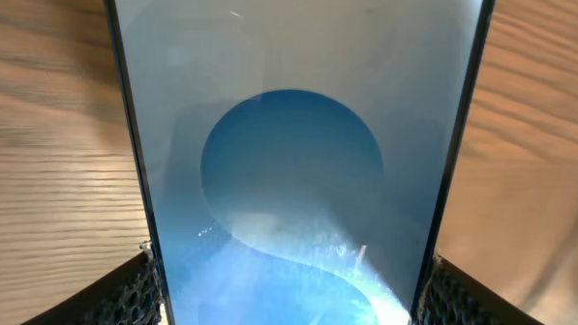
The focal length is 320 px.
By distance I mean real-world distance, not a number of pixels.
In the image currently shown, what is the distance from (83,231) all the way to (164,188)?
0.322 ft

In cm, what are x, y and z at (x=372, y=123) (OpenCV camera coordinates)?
(1.8, -0.8, 6.7)

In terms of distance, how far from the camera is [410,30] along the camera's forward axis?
6.0cm

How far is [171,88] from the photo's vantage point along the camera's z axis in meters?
0.066

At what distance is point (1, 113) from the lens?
0.120 metres

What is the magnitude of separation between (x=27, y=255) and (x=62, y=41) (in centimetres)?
9.5

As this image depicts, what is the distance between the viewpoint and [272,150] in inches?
2.75

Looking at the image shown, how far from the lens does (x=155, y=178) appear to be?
0.075 meters

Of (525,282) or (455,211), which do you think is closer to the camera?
(455,211)

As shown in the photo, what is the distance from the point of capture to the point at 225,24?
6.0cm

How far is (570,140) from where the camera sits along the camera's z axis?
0.261 metres

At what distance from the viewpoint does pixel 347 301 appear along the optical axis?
8.8 cm

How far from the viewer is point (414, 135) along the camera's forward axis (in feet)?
0.224

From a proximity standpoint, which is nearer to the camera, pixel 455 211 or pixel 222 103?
pixel 222 103

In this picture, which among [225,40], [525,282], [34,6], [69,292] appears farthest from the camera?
[525,282]

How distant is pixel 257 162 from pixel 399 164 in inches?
1.27

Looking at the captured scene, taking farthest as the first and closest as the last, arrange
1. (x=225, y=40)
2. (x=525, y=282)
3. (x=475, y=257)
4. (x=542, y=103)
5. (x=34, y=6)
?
(x=525, y=282)
(x=475, y=257)
(x=542, y=103)
(x=34, y=6)
(x=225, y=40)

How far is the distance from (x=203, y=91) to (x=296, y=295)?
0.059m

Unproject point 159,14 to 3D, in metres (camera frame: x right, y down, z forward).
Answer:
(-0.025, -0.029, 0.061)

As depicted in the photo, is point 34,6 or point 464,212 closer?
point 34,6

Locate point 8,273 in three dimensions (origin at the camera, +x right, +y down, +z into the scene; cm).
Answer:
(-12.4, 4.9, 14.0)

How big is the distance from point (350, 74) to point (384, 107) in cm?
1.0

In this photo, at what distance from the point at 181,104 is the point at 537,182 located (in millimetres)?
309
